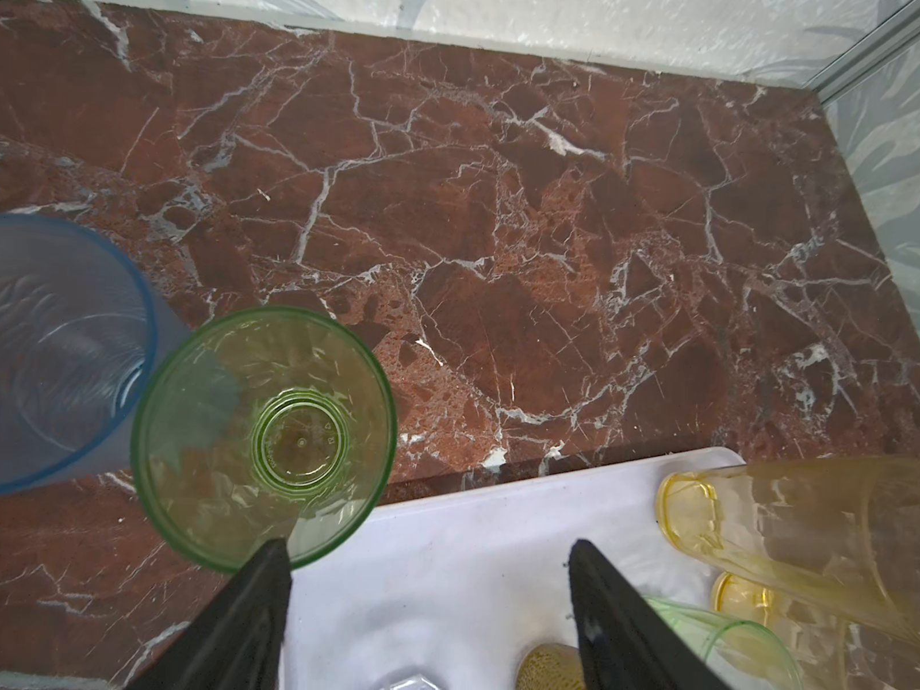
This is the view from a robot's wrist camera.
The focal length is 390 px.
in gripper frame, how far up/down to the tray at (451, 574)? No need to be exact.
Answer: It's 16 cm down in the gripper's frame.
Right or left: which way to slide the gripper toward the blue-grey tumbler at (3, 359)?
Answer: Looks like left.
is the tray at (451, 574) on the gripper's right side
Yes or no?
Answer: Yes
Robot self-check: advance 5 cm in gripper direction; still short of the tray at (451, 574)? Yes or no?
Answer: Yes
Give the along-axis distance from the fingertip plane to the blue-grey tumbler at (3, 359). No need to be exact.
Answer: Approximately 8 cm.
